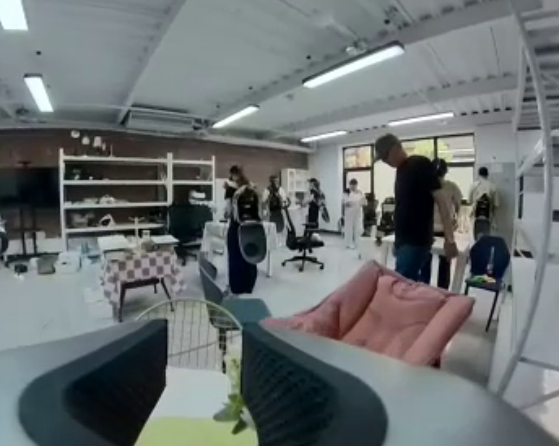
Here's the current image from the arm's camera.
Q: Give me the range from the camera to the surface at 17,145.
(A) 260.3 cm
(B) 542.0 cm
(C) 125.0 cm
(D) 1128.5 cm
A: A
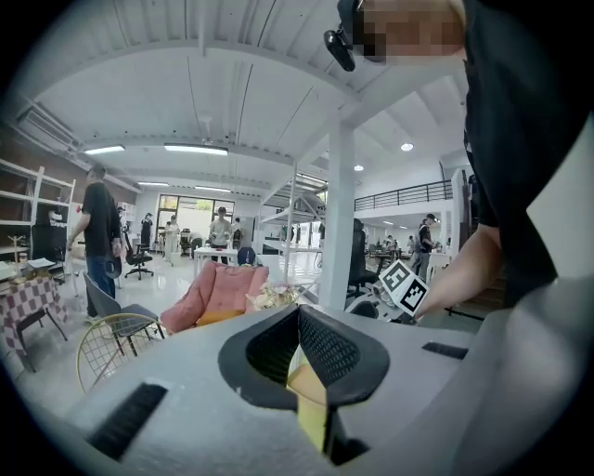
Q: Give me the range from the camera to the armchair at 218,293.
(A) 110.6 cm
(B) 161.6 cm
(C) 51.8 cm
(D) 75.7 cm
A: A
